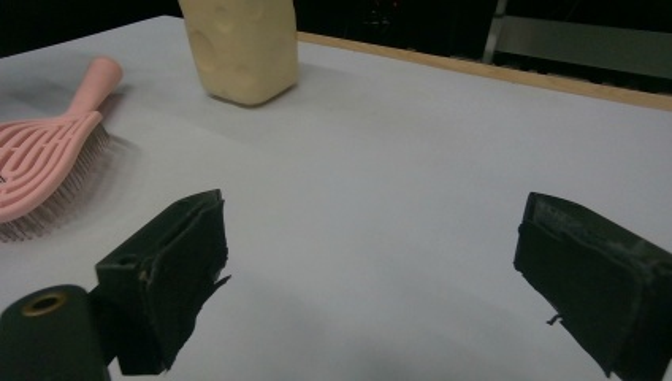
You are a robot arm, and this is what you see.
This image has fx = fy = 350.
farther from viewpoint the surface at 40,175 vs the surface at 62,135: The surface at 62,135
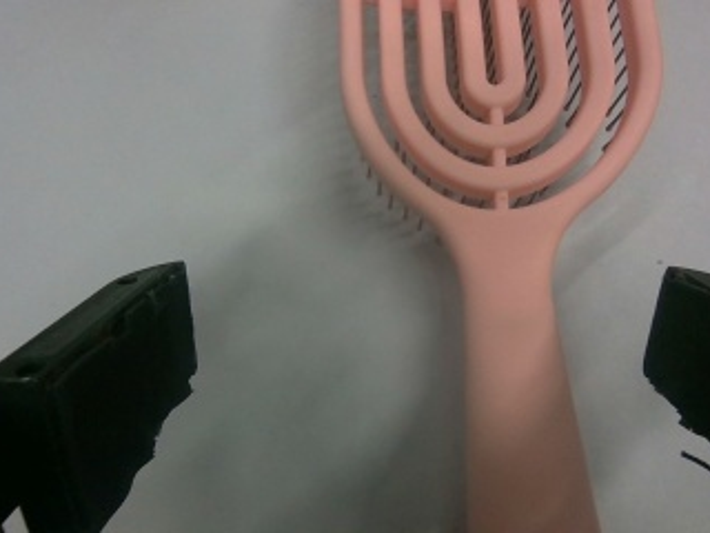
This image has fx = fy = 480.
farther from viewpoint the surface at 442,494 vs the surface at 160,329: The surface at 442,494
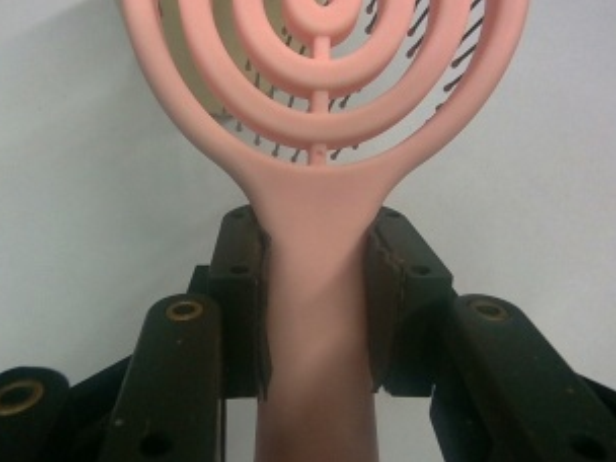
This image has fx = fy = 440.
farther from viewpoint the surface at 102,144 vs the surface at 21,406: The surface at 102,144
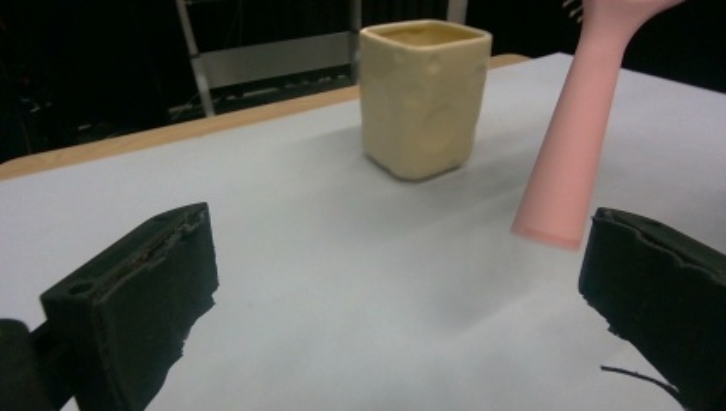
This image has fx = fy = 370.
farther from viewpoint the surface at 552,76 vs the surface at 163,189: The surface at 552,76
